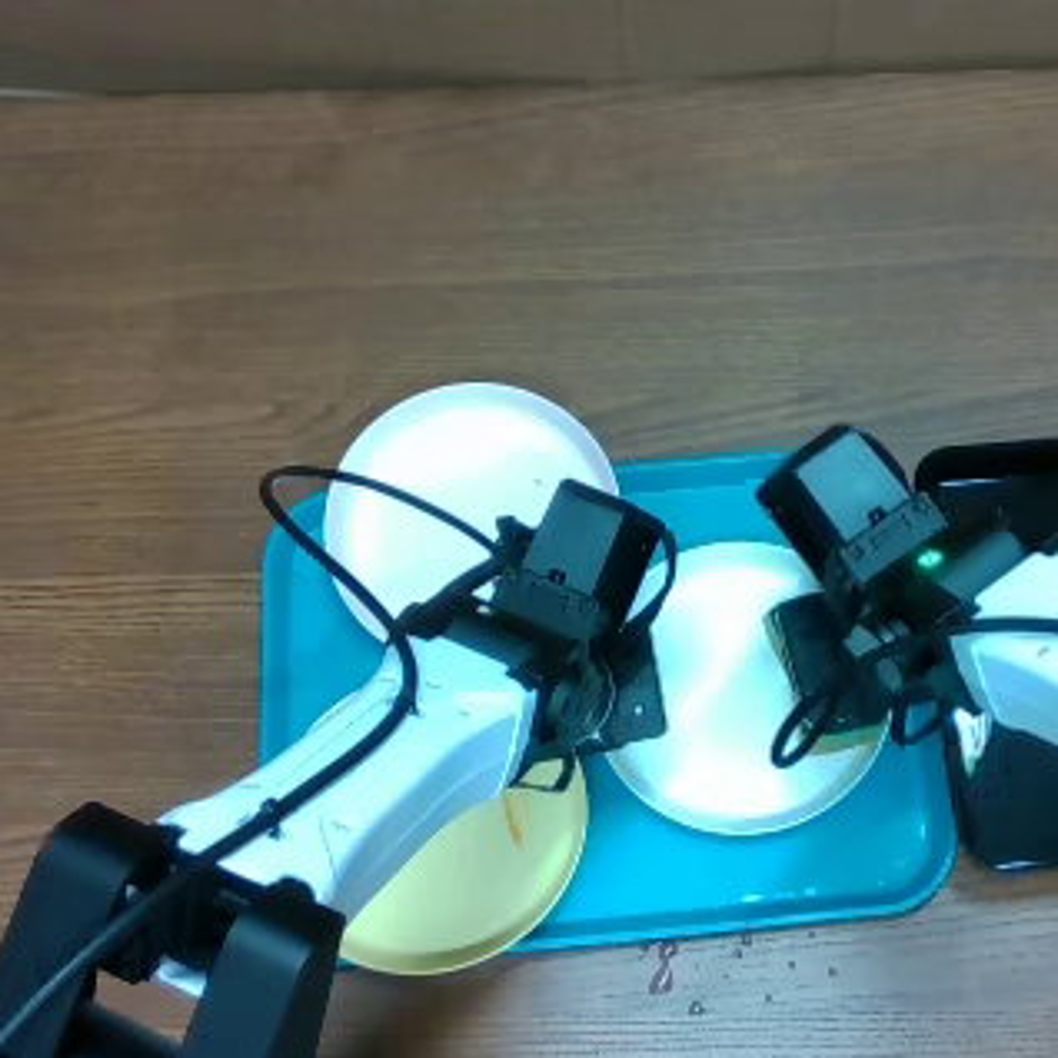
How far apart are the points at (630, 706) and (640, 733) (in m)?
0.01
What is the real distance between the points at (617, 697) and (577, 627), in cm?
12.7
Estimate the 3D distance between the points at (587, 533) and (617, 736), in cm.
15.3
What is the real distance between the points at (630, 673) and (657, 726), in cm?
3.2
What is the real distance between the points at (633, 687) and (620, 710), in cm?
1.4
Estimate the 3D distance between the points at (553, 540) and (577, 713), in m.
0.09
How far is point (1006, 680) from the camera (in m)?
0.59
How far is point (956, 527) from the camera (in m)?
0.64
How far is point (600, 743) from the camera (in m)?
0.82
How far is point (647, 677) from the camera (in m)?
0.82
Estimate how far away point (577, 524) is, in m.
0.70
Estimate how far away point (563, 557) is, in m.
0.70
